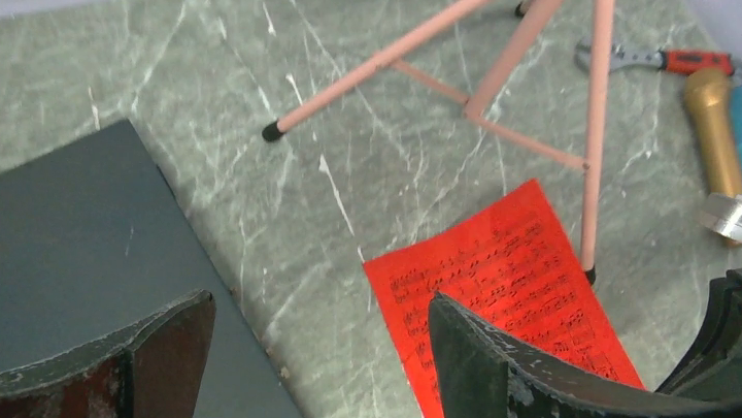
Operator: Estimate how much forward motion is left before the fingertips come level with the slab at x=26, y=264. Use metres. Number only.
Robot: 0.149
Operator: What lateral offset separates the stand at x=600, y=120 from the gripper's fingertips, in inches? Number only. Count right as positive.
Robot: 8.7
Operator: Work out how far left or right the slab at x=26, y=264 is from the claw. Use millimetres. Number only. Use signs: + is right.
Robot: -269
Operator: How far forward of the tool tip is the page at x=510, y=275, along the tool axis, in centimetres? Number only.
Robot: 17.2
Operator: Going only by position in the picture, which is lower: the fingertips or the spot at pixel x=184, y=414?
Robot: the spot at pixel x=184, y=414
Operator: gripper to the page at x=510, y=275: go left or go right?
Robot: right
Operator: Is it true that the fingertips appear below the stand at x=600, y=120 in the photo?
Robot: yes
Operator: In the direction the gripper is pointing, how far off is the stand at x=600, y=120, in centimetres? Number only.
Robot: 23.5
